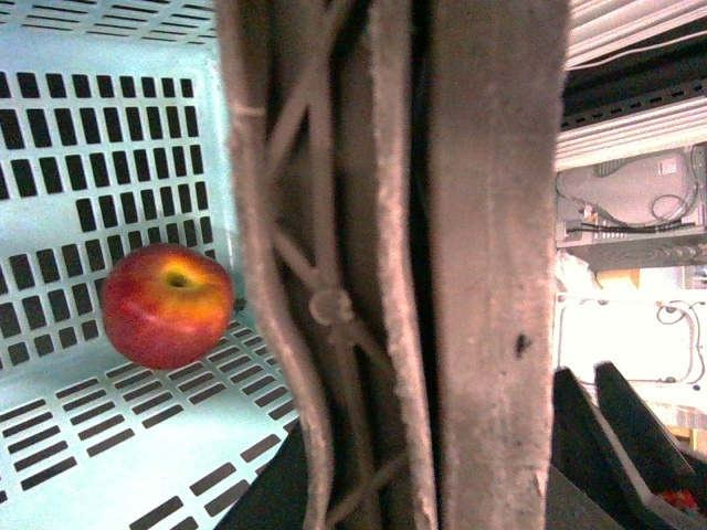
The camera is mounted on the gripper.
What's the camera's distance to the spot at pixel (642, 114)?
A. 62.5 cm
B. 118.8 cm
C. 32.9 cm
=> A
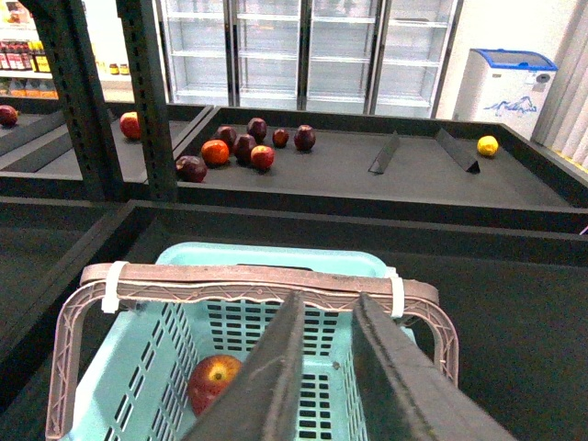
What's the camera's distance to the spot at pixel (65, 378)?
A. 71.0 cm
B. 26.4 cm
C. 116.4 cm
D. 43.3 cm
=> B
